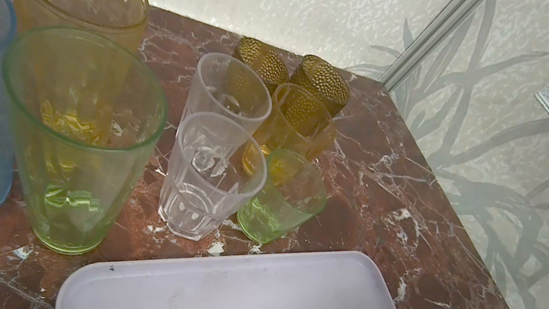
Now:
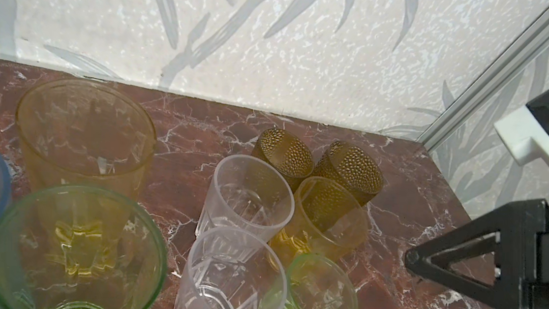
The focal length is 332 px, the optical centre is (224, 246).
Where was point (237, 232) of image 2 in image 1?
[221, 120]
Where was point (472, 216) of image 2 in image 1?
[423, 152]
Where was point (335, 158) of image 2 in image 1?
[308, 70]
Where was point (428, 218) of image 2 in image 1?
[385, 148]
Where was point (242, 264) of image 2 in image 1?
[224, 156]
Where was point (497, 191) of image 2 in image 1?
[445, 128]
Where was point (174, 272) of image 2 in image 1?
[157, 169]
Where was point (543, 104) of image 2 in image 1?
moved
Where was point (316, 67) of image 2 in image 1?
out of view
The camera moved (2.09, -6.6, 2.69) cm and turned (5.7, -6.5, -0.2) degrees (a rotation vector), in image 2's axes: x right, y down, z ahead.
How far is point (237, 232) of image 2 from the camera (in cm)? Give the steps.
In image 1: (221, 120)
Lens distortion: small, but non-square pixels can throw off triangulation
Estimated depth ≈ 28.2 cm
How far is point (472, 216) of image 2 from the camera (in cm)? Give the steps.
In image 1: (423, 152)
Lens distortion: small, but non-square pixels can throw off triangulation
Estimated depth ≈ 69.1 cm
